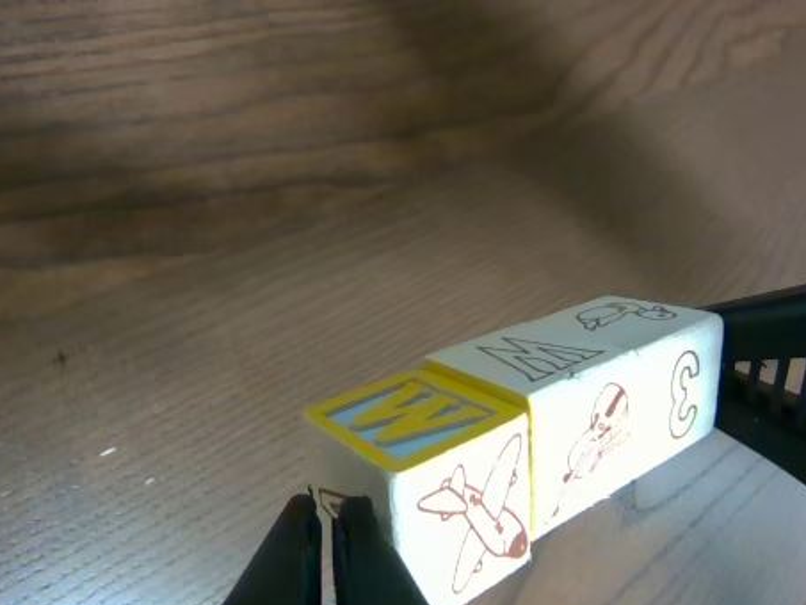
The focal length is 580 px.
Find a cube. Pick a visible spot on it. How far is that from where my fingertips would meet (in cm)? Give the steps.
Where the fingertips would meet: at (324, 526), depth ≈ 9.5 cm
Cube: at (607, 365), depth ≈ 10.6 cm
Ahead = object depth - fingertip depth = 10.6 - 9.5 = 1.1 cm
Right of the fingertips ≈ 5.2 cm
Down from the fingertips ≈ -2.6 cm
Total distance = √(ahead² + right² + down²) = √(1.1² + 5.2² + (-2.6)²) = 5.9 cm
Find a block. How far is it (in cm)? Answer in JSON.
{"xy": [419, 442], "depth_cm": 9.1}
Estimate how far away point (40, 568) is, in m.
0.182
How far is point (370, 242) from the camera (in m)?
0.261
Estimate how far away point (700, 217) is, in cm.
39.9
